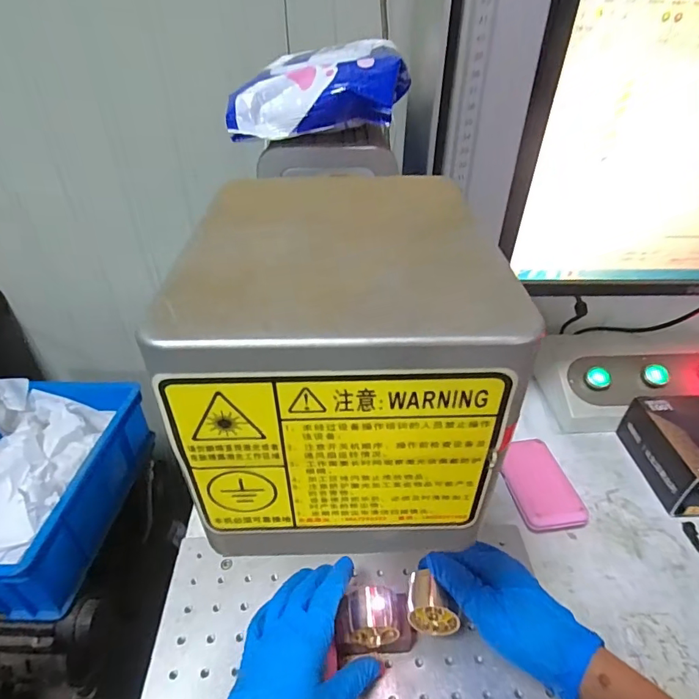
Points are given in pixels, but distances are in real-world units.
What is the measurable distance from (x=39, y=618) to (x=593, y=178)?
831 mm

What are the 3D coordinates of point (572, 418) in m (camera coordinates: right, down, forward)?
(0.277, 0.085, 0.567)

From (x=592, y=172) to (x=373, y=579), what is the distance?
16.76 inches

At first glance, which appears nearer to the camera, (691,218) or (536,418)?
(691,218)

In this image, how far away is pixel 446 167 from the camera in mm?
350

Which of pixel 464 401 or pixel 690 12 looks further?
pixel 690 12

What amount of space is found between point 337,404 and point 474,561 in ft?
0.947

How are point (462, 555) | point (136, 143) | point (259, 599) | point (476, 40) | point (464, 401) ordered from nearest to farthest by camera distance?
point (464, 401), point (476, 40), point (462, 555), point (259, 599), point (136, 143)

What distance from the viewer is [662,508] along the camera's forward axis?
49.4cm

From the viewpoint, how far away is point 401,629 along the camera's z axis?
0.362 metres

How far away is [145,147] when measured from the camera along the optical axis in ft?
2.347

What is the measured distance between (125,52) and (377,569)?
0.750 meters

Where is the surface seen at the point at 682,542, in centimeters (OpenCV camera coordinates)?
(33.9, 19.6, 46.6)

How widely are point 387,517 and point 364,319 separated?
0.231ft

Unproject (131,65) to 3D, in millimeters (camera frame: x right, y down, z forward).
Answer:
(-315, -410, 659)

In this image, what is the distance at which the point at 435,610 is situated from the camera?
0.345 meters

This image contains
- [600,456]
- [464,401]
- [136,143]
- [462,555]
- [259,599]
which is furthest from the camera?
[136,143]

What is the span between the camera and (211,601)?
16.23 inches

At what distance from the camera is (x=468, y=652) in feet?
1.253

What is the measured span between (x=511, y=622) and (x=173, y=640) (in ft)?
0.909

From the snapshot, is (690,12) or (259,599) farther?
(259,599)

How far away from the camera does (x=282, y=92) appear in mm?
254

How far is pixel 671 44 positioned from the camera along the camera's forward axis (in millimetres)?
338
